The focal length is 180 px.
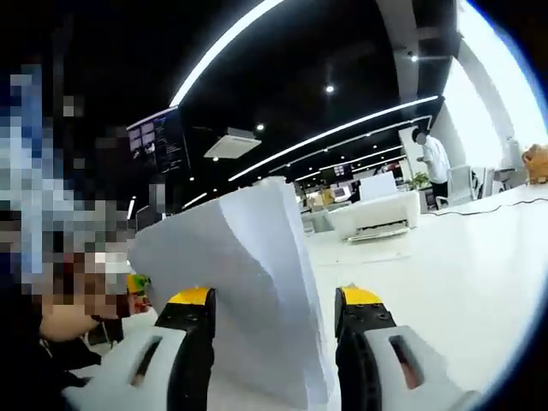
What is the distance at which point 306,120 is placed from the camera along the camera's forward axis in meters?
3.567

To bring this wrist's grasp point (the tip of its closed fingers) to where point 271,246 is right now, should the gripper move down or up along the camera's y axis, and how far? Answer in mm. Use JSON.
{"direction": "up", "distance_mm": 35}

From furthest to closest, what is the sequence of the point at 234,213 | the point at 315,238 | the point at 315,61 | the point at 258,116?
the point at 258,116 → the point at 315,61 → the point at 315,238 → the point at 234,213

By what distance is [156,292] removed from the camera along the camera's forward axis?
194mm

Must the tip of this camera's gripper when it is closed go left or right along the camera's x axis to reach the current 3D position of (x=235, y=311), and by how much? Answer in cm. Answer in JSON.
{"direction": "left", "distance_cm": 3.7}

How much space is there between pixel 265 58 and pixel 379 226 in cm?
238.3

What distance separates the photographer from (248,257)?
0.095 metres

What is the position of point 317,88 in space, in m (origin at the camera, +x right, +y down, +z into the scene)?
(0.736, -2.068, 2.551)

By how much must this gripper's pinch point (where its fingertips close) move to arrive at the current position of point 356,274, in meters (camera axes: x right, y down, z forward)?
(0.190, 0.107, 0.262)

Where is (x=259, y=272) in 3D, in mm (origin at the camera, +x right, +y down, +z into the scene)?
(-9, 35, 94)

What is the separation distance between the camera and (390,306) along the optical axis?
21.6 cm

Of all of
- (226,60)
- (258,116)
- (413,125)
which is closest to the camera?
(226,60)

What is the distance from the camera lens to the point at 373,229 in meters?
0.710

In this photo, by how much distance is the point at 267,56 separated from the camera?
68.45 inches

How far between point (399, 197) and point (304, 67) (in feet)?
8.129

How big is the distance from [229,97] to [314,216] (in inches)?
93.59

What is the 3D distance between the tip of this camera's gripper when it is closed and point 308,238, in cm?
100.8

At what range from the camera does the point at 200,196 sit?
5339mm

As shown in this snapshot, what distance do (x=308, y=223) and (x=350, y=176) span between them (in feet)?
7.673

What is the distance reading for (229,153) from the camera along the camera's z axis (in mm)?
3705

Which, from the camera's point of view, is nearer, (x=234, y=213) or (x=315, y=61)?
(x=234, y=213)

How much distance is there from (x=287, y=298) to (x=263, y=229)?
0.043 meters

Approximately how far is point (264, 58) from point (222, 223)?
8.485ft

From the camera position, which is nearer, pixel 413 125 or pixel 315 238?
pixel 315 238

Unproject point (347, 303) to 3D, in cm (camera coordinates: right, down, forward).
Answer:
(3.8, 5.0, 7.9)

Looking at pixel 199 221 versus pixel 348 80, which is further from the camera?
pixel 348 80

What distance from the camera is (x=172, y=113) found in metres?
0.714
